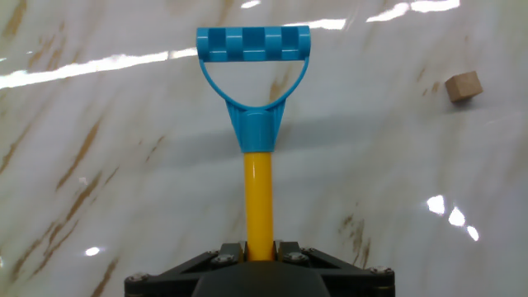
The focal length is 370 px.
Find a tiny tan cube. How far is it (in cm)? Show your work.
Pixel: (463, 85)
Edges: (459, 74), (467, 98)
Apparent span = sqrt((467 - 459)^2 + (98 - 74)^2) = 25 px
Physical span ≈ 2.1 cm
Distance from the camera = focal length * physical span / apparent span = 370 * 2.1 / 25 = 31.1 cm
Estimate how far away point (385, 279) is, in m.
0.119
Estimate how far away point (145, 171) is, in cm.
33.7
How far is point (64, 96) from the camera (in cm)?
35.2
